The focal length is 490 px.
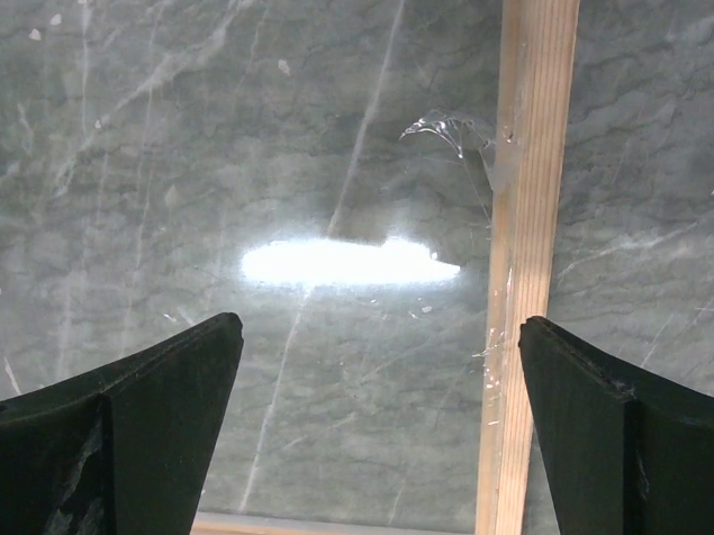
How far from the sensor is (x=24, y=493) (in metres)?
0.068

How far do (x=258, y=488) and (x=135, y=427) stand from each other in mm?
192

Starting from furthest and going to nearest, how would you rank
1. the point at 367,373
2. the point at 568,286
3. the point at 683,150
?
the point at 367,373, the point at 568,286, the point at 683,150

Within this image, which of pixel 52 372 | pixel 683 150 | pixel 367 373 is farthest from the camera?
pixel 52 372

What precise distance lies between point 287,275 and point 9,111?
0.412ft

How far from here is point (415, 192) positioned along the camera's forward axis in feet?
0.606

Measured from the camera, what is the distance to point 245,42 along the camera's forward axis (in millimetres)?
174

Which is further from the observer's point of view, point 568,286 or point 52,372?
point 52,372

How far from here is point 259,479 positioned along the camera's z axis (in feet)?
0.860

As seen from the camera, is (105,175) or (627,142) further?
(105,175)

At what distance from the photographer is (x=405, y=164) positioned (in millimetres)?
181

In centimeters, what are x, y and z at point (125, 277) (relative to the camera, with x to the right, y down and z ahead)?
(-10.2, 0.4, 22.5)

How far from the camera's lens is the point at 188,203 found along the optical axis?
0.670 feet

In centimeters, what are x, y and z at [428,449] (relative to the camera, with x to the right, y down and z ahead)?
(3.5, 8.8, 23.4)

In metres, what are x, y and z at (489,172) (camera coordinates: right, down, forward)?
(0.049, -0.035, 0.176)

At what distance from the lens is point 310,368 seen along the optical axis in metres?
0.227

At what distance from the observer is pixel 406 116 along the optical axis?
6.85 inches

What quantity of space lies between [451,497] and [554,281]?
0.128 meters

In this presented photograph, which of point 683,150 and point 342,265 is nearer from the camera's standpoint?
point 683,150

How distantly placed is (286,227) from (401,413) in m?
0.102

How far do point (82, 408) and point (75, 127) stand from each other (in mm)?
157

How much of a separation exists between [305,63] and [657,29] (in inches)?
4.63

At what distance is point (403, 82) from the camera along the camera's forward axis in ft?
0.556
